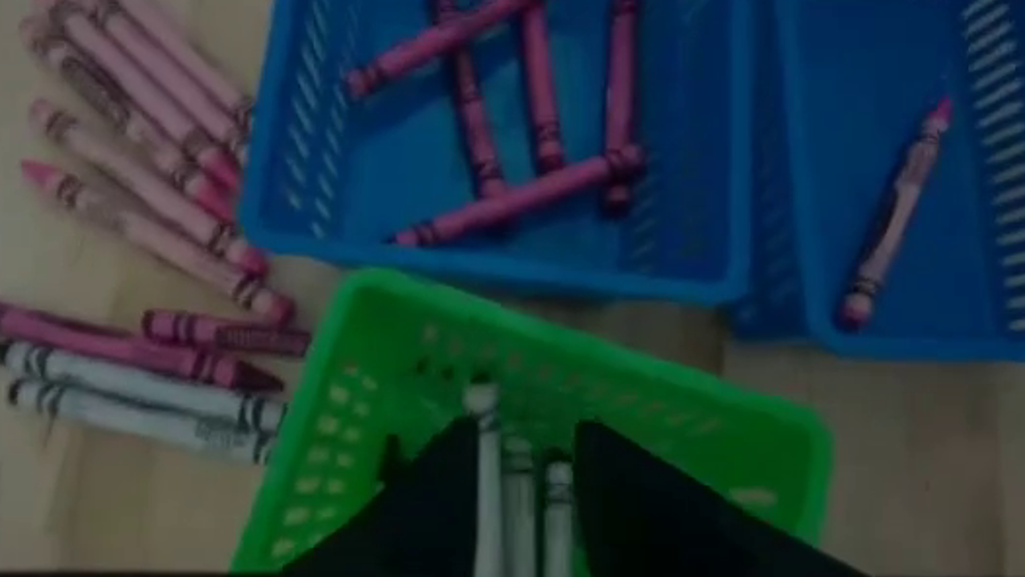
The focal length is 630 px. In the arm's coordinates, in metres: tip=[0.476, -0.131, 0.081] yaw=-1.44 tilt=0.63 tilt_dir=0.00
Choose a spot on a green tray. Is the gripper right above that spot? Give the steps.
Green tray: pixel (429, 328)
Where the gripper would land: (488, 480)
Gap right in the picture ≈ -0.018 m
Gap up in the picture ≈ 0.032 m
Picture right, in the arm's axes = (cos(yaw), sin(yaw)) = (cos(-1.44), sin(-1.44)) = (0.130, -0.991)
Picture up, in the arm's axes = (-sin(yaw), cos(yaw)) = (0.991, 0.130)
Move = gap right × picture right + gap up × picture up = -0.018 × (0.130, -0.991) + 0.032 × (0.991, 0.130) = (0.029, 0.022) m
New position = tip + move = (0.476, -0.131) + (0.029, 0.022) = (0.505, -0.109) m
Distance to move = √(0.029² + 0.022²) = 0.036 m
Lined up (within 0.02 m)? 0.036 ≥ 0.02, so no
